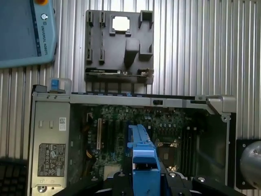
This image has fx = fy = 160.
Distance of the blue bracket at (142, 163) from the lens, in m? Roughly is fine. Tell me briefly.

Maybe 0.11 m.

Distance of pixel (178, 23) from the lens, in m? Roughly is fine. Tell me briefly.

Maybe 0.50 m.

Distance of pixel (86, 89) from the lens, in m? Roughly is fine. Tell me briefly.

Maybe 0.47 m.

